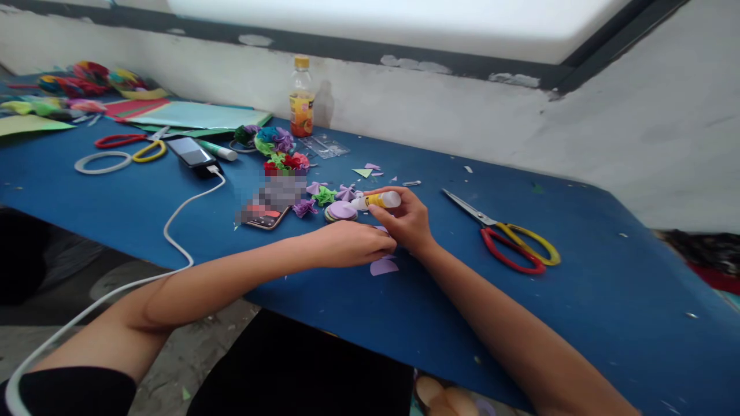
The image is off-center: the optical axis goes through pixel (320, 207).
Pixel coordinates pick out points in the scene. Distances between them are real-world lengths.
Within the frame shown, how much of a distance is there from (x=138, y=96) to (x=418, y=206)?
93.4 cm

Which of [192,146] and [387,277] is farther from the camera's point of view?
[192,146]

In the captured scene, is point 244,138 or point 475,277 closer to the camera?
point 475,277

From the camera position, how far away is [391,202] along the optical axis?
0.787 ft

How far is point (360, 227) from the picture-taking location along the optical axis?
0.222m

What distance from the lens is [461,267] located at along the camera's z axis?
219 mm

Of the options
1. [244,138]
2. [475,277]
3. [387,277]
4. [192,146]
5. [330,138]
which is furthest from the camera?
[330,138]

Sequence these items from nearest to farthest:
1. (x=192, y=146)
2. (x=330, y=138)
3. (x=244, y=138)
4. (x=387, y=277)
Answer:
(x=387, y=277) → (x=192, y=146) → (x=244, y=138) → (x=330, y=138)

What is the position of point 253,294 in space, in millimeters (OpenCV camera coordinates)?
(-90, 156, 246)

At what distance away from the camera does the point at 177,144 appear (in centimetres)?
38.3

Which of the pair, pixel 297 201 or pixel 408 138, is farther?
pixel 408 138

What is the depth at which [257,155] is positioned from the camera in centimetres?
45.2

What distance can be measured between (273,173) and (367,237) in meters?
0.311

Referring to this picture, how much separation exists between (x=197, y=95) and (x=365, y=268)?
90.0cm

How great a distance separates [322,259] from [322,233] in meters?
0.039

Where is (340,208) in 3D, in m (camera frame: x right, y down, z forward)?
(0.036, 0.003, 0.318)

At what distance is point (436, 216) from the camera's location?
35.3cm

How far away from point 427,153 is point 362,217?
0.370 meters

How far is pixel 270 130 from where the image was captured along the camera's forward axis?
388mm

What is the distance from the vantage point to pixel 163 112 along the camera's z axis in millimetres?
544

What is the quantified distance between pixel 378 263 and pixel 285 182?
301 mm

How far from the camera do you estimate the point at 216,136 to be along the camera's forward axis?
1.936 ft

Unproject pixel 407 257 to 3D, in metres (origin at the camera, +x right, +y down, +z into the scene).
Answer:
(0.140, 0.106, 0.292)
